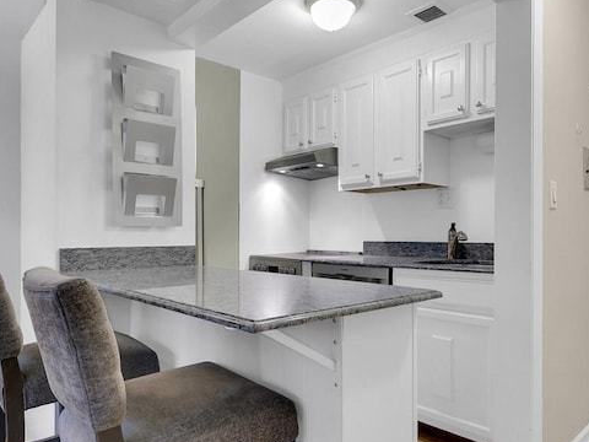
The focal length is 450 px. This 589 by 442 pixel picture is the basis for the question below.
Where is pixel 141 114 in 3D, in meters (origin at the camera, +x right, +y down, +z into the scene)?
(-0.66, -0.46, 2.00)

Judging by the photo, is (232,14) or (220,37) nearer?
(232,14)

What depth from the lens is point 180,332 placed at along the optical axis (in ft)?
5.14

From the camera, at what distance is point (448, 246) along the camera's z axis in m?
2.88

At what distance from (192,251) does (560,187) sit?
169cm

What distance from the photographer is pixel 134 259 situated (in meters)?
2.00

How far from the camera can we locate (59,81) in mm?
1828

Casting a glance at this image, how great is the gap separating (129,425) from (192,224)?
138cm

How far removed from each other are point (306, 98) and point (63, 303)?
10.1ft

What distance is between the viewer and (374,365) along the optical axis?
1053 mm

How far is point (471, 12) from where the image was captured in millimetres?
2583

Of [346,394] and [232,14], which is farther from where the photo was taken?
[232,14]

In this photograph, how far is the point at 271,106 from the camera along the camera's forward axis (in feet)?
12.5

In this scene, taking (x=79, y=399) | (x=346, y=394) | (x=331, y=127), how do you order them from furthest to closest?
(x=331, y=127), (x=346, y=394), (x=79, y=399)

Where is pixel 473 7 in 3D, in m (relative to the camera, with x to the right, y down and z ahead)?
(1.01, -1.20, 2.57)

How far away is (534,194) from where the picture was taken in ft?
5.53

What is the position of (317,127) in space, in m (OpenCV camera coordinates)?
(0.18, -0.72, 3.52)

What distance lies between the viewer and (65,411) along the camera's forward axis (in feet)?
3.33

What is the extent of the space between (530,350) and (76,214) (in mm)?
1851

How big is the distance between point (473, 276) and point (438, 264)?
0.29m

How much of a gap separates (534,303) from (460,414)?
0.82 meters

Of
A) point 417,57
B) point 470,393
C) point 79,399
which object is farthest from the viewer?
point 417,57

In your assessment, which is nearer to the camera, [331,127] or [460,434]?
[460,434]
